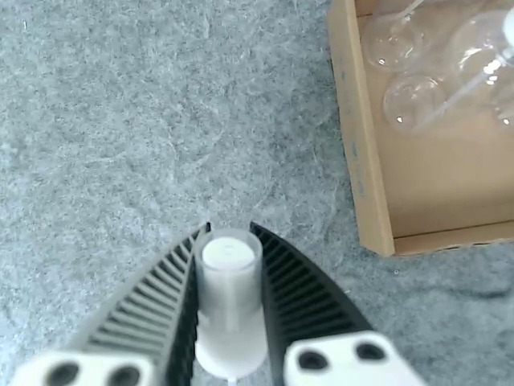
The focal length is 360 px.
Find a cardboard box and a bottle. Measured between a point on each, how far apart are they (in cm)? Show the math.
Cardboard box: at (434, 192), depth: about 25.9 cm
Bottle: at (463, 75), depth: about 26.6 cm
Offset in the image plane: about 8.9 cm
Depth offset = 26.6 - 25.9 = 0.7 cm
Distance = sqrt(offset in the image plane^2 + depth offset^2) = sqrt(8.9^2 + 0.7^2) = 8.9 cm
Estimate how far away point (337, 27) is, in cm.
24.8
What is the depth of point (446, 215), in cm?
25.6
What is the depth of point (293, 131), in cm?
27.4
